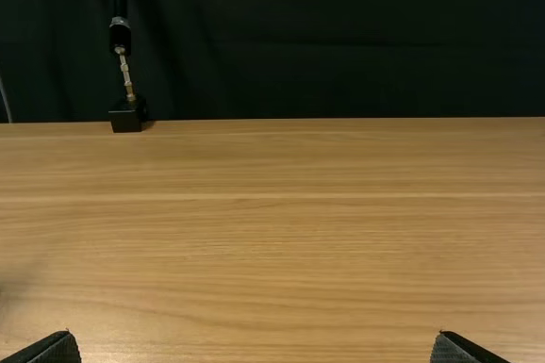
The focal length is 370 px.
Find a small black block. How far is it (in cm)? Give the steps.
Position in the image: (128, 115)
Edges: (109, 117), (146, 112)
Apparent size = sqrt((146 - 109)^2 + (117 - 112)^2) = 37 px
Actual size ≈ 6.2 cm
Distance from the camera = focal length * actual size / apparent size = 370 * 6.2 / 37 = 62.0 cm
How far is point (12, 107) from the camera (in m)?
0.745
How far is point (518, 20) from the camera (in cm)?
57.4
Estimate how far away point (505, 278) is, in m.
0.305
